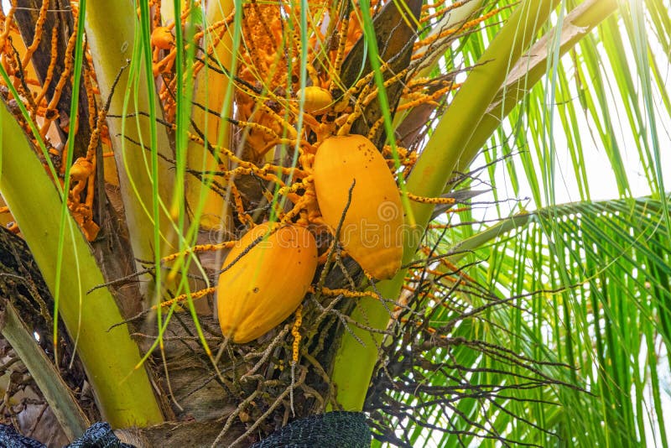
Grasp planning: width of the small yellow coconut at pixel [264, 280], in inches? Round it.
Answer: The true width of the small yellow coconut at pixel [264, 280] is 5 inches.
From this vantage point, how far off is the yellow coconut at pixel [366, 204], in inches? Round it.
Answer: Relative to the camera, the yellow coconut at pixel [366, 204] sits at a depth of 55 inches.
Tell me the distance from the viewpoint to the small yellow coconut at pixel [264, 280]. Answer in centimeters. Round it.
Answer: The z-distance from the camera to the small yellow coconut at pixel [264, 280] is 143 centimeters.
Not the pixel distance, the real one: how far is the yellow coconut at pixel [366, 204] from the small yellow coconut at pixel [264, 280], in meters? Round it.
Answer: From the yellow coconut at pixel [366, 204] to the small yellow coconut at pixel [264, 280] it is 0.18 meters.
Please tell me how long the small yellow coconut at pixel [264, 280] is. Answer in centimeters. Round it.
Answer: The length of the small yellow coconut at pixel [264, 280] is about 19 centimeters.
